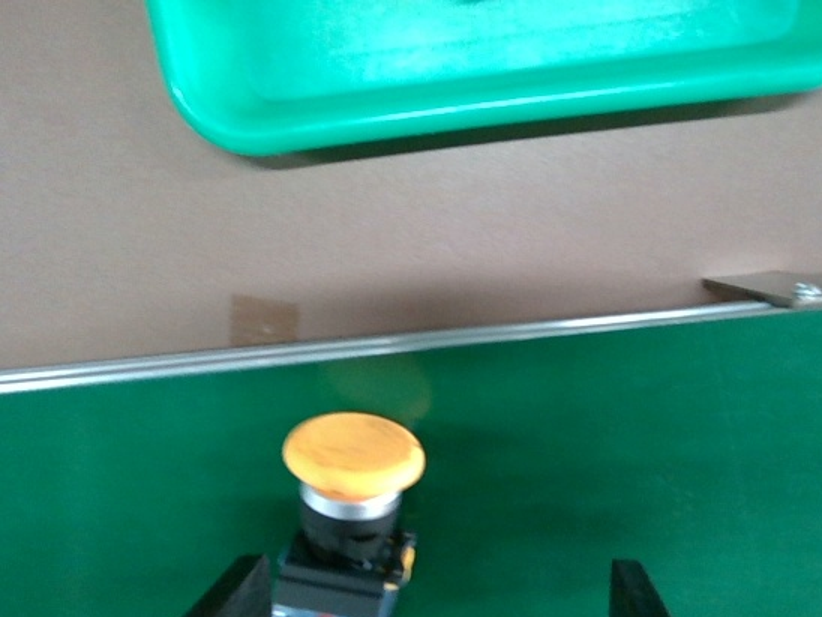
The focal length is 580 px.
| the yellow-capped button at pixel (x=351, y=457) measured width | 4 centimeters. |
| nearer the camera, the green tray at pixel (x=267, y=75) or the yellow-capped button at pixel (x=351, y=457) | The yellow-capped button. |
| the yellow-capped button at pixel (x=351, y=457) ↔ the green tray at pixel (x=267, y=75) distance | 16 centimeters. |
